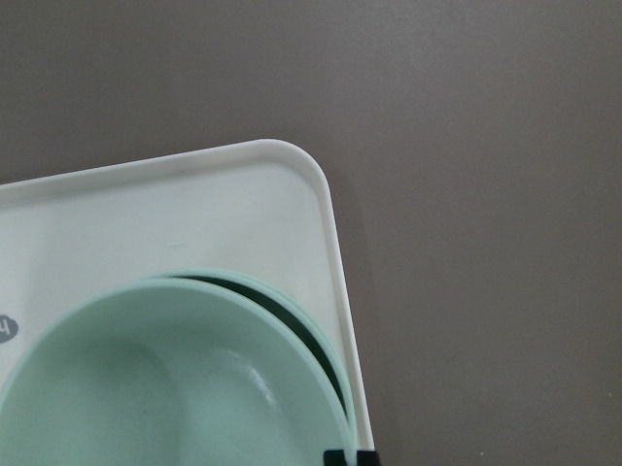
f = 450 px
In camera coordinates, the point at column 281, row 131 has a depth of 25.9 cm.
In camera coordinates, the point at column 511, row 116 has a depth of 25.7 cm.
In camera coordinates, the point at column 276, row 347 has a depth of 20.6 cm.
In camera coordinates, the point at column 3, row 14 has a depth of 26.8 cm.
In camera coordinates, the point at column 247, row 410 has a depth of 21.0 cm.
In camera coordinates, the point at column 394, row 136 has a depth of 25.8 cm.
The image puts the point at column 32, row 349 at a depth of 18.5 cm.
